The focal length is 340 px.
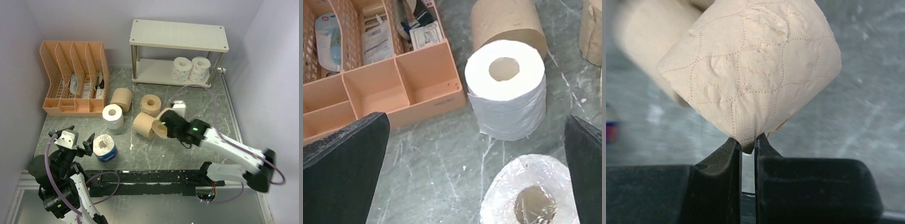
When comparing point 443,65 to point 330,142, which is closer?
point 330,142

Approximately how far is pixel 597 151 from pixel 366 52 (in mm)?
597

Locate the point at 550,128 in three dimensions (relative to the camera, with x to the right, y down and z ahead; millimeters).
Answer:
(144, 24, 489)

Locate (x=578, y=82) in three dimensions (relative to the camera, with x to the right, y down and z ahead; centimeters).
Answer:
(20.0, -4.6, 52.1)

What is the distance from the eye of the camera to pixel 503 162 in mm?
478

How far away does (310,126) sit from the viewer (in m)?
0.541

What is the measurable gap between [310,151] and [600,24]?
45.7 centimetres

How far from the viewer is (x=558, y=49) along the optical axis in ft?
1.865

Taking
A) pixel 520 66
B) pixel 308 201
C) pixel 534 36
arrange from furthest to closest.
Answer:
1. pixel 534 36
2. pixel 520 66
3. pixel 308 201

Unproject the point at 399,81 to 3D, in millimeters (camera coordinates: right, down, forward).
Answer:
(-83, -49, 553)

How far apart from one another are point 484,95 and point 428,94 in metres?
0.169

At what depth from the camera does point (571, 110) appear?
49.7cm

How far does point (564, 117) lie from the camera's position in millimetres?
493

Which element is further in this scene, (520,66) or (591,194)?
(520,66)

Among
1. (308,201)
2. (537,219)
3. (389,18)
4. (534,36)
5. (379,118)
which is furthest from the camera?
(389,18)

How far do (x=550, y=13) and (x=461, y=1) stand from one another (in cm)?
19.0

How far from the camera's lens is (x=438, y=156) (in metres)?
0.508

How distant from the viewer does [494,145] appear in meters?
0.496

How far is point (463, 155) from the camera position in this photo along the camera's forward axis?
0.499 m

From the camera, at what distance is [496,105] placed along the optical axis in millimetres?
425

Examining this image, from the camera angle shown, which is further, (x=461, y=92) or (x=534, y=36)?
(x=461, y=92)

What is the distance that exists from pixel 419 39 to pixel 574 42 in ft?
0.896

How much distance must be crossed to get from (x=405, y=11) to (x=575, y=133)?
570mm
